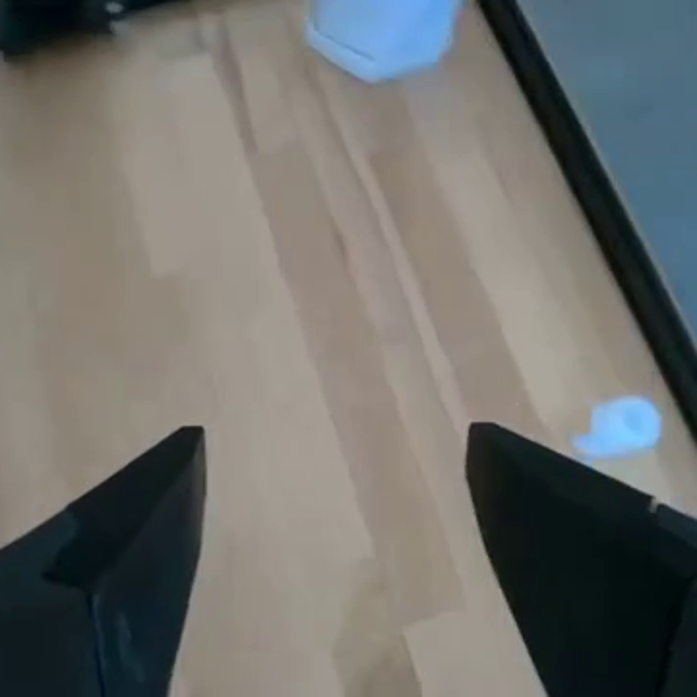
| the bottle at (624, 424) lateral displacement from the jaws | 20.1 centimetres right |
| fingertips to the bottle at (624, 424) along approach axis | 24.7 centimetres |
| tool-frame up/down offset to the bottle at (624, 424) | 12.6 centimetres down |
